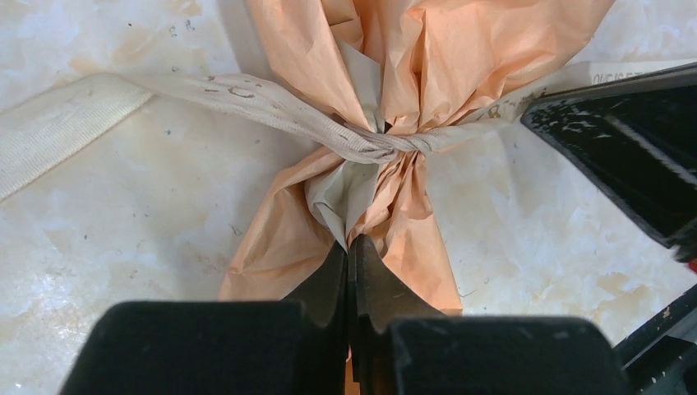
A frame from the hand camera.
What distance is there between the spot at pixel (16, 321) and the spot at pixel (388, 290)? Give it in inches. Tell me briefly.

I get 5.7 inches.

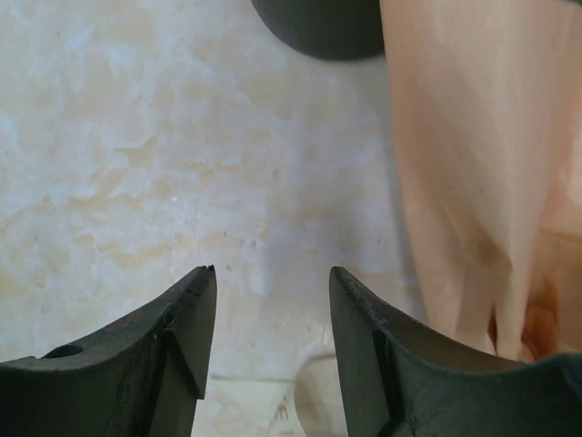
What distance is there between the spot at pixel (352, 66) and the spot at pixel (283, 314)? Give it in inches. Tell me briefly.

I get 5.1 inches.

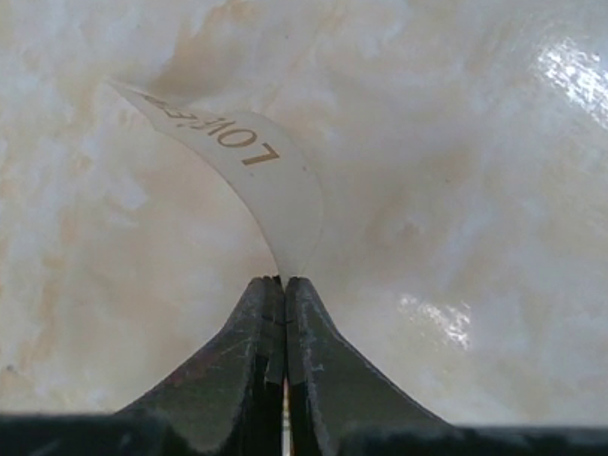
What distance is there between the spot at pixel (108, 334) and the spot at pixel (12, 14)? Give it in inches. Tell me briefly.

I get 5.6 inches.

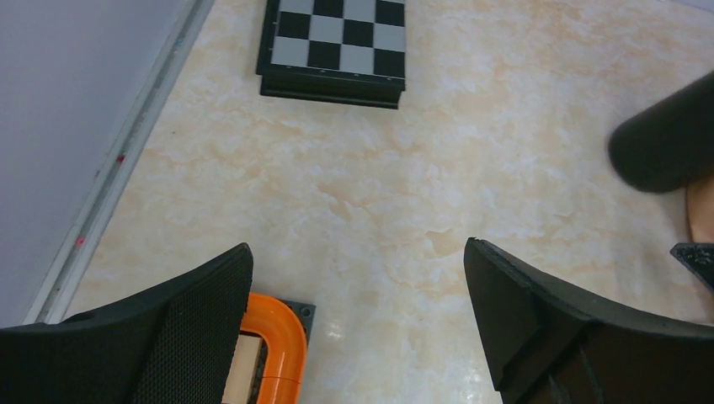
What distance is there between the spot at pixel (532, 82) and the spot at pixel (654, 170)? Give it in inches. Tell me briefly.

I get 6.8 inches.

